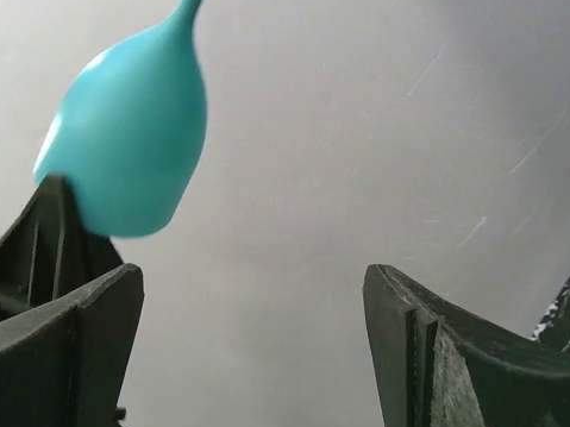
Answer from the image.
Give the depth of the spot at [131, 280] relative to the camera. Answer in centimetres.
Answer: 13.4
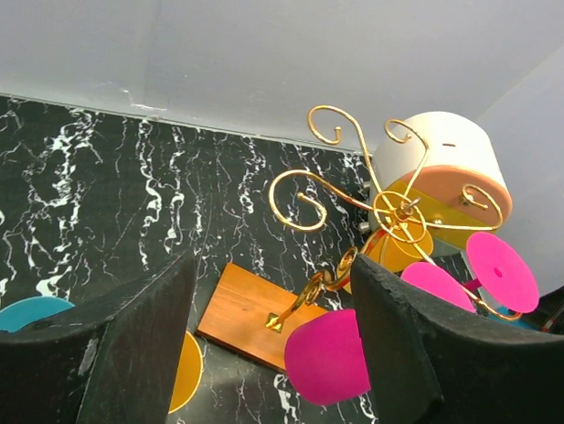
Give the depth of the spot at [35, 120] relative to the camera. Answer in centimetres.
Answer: 59.0
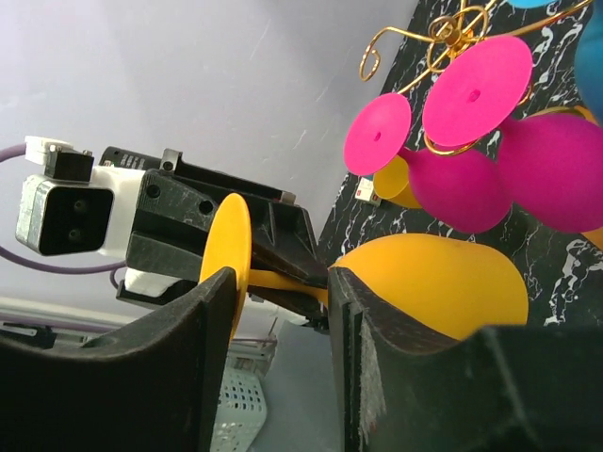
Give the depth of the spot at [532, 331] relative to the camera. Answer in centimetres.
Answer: 3.4
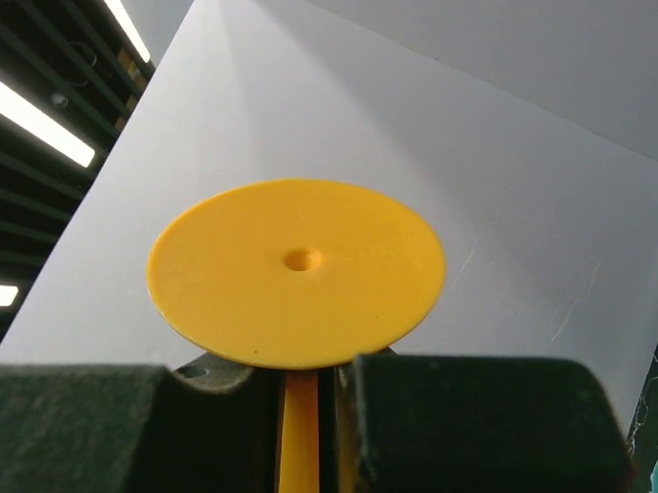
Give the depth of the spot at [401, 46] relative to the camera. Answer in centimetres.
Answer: 71.0
